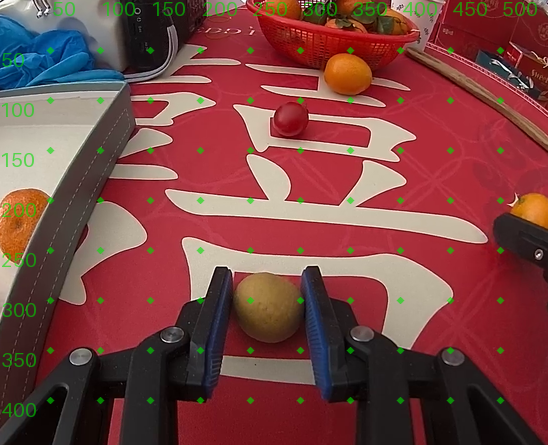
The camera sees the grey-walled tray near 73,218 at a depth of 124 millimeters.
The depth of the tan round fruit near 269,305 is 101 millimeters.
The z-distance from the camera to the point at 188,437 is 91 millimeters.
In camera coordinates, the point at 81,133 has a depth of 176 millimeters.
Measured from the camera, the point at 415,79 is 260 millimeters away.
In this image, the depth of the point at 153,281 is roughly 127 millimeters.
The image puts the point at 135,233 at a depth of 140 millimeters.
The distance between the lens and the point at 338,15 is 216 millimeters.
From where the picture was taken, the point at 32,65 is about 161 millimeters away.
